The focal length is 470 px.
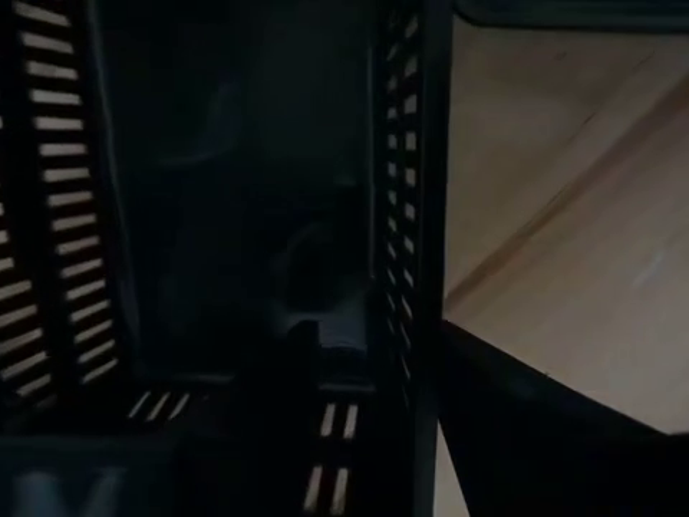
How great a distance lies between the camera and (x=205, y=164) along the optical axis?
5.87 inches

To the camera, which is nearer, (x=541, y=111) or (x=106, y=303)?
(x=541, y=111)

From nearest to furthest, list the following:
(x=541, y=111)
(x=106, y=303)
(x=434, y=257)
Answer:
(x=434, y=257), (x=541, y=111), (x=106, y=303)

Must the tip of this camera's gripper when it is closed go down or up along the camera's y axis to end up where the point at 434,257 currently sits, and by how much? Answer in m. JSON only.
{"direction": "up", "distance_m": 0.020}

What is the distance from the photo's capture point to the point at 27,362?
0.12 m

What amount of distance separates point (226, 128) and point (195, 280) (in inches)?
2.07

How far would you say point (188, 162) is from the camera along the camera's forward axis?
5.88 inches

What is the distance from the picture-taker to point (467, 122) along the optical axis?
13.4 centimetres

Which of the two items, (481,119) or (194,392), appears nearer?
(481,119)

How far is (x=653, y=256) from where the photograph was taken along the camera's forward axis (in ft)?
0.45

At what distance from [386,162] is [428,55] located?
0.05 meters

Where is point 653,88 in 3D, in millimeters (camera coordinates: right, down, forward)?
(84, -46, 127)

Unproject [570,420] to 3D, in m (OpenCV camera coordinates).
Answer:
(0.030, 0.021, 0.061)

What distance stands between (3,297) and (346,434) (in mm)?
102

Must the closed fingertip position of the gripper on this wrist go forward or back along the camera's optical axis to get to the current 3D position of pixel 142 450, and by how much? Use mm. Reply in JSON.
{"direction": "back", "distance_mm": 77}

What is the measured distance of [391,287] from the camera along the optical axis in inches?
5.39

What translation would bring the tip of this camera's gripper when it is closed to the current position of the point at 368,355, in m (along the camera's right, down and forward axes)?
(0.000, 0.013, 0.050)

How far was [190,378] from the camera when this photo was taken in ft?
0.55

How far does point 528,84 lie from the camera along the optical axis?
0.13 metres

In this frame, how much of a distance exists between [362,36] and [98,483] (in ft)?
0.43

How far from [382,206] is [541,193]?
4.7 centimetres

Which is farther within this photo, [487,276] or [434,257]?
[487,276]

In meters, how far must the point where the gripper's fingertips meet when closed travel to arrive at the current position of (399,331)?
0.02

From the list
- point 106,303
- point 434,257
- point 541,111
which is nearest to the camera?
point 434,257

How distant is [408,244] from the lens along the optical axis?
0.11 meters

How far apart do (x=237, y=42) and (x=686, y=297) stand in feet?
0.51

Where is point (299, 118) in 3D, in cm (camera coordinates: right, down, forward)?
(-1.4, -4.3, 14.3)
